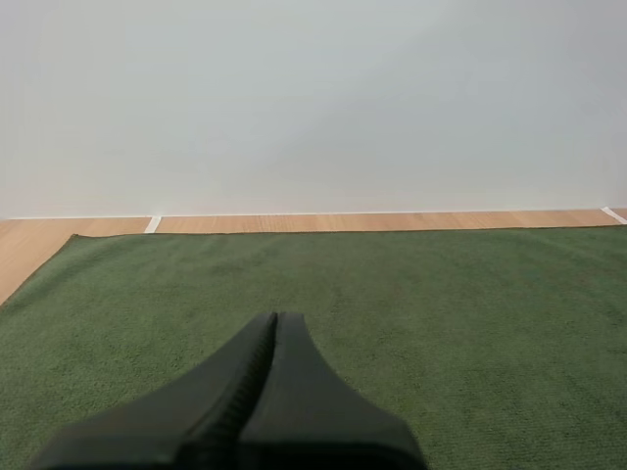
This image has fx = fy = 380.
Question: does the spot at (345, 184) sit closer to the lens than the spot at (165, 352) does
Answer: No.

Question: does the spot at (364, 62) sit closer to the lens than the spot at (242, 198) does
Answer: Yes.

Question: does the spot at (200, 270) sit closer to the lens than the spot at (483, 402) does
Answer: No.

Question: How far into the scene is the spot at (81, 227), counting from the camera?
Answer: In camera coordinates, the spot at (81, 227) has a depth of 451mm.

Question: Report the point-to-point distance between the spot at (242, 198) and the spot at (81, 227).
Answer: The segment joining the spot at (242, 198) and the spot at (81, 227) has a length of 193mm.

